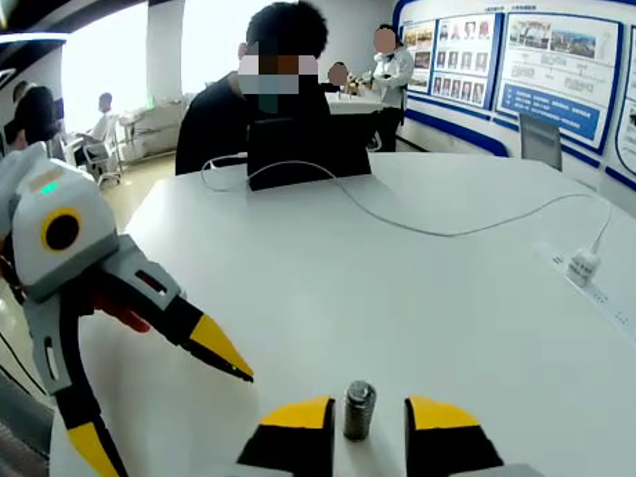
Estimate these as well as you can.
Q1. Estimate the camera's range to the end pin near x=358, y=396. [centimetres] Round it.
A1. About 12 cm

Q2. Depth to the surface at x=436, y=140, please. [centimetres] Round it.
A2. About 319 cm

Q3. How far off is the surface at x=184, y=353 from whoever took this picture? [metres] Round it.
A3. About 0.21 m

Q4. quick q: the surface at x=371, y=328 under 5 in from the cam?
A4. No

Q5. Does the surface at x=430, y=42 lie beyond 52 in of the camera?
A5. Yes

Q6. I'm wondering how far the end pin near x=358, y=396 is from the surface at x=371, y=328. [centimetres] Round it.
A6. About 11 cm

